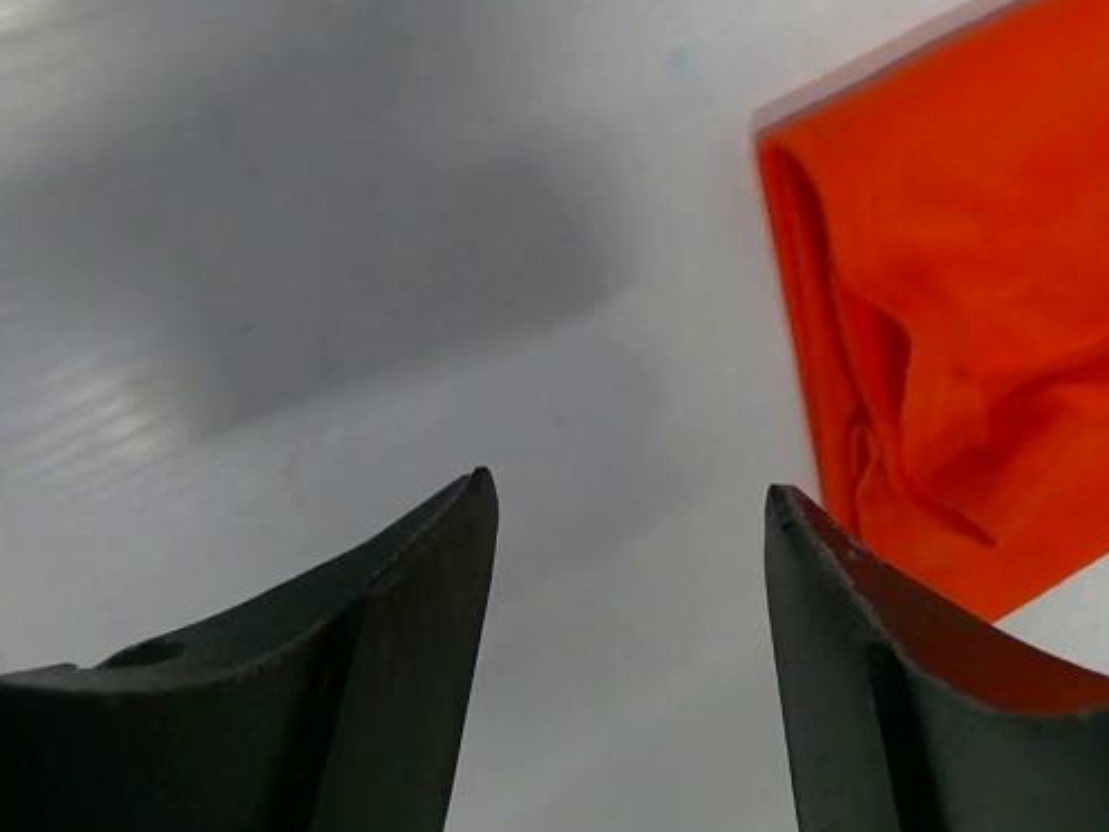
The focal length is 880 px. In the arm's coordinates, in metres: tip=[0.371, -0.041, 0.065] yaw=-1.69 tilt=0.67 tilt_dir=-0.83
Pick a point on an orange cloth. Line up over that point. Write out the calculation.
Orange cloth: pixel (1081, 240)
Where the gripper would land: (528, 393)
Gap right in the picture ≈ 0.163 m
Gap up in the picture ≈ 0.020 m
Picture right, in the arm's axes = (cos(yaw), sin(yaw)) = (cos(-1.69), sin(-1.69)) = (-0.119, -0.993)
Picture up, in the arm's axes = (-sin(yaw), cos(yaw)) = (0.993, -0.119)
Move = gap right × picture right + gap up × picture up = 0.163 × (-0.119, -0.993) + 0.020 × (0.993, -0.119) = (0.000, -0.164) m
New position = tip + move = (0.371, -0.041) + (0.000, -0.164) = (0.371, -0.205) m
Length of the move = √(0.000² + (-0.164)²) = 0.164 m
Lined up before the move (within 0.02 m)? 0.164 ≥ 0.02, so no
